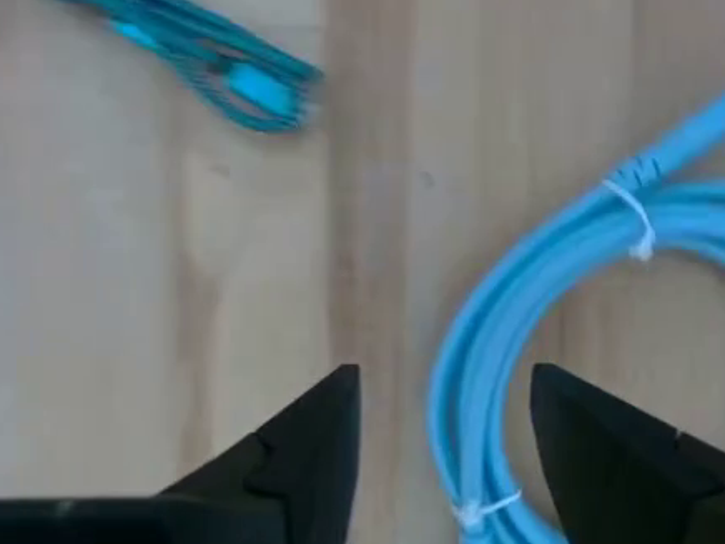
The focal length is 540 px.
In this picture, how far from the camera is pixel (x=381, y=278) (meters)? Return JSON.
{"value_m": 0.166}
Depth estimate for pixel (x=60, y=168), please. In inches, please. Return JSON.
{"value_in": 6.6}
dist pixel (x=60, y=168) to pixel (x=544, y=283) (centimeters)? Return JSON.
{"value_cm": 14.9}
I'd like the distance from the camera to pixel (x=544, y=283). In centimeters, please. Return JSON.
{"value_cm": 15.1}
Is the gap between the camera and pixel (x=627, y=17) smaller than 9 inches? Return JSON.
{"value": true}
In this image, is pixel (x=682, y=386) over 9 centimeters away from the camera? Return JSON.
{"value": true}
